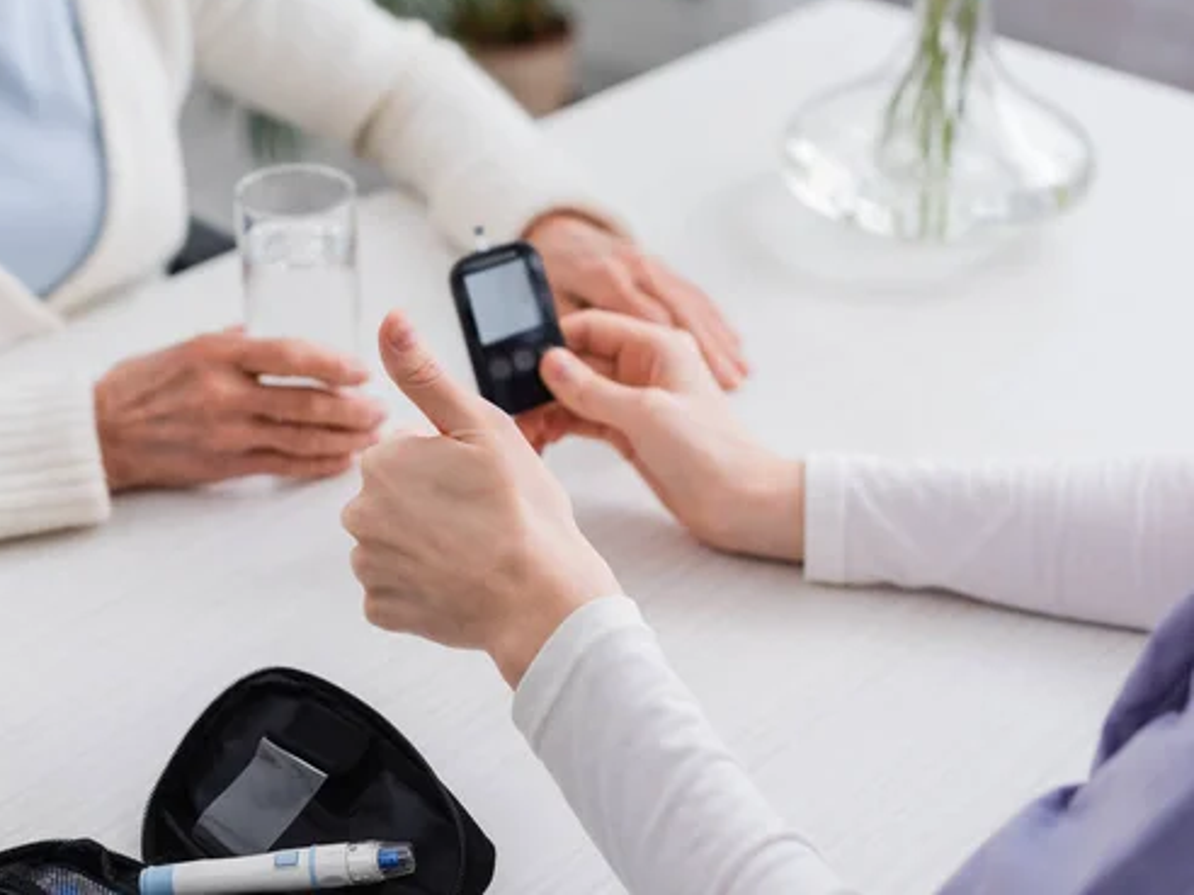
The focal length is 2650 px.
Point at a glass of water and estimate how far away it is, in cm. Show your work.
Pixel: (299, 255)
Edges: (285, 166), (314, 340)
Size in pixels = sqrt((314 - 285)^2 + (340 - 166)^2) = 176 px
Real size: about 9.5 cm
Depth = focal length * real size / size in pixels = 2650 * 9.5 / 176 = 143.0 cm
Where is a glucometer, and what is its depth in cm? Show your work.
Pixel: (505, 323)
Edges: (496, 248), (518, 413)
Size in pixels = sqrt((518 - 496)^2 + (413 - 248)^2) = 166 px
Real size: about 8.3 cm
Depth = focal length * real size / size in pixels = 2650 * 8.3 / 166 = 132.5 cm
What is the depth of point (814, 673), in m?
1.226
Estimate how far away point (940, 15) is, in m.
1.464
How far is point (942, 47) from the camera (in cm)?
147.4
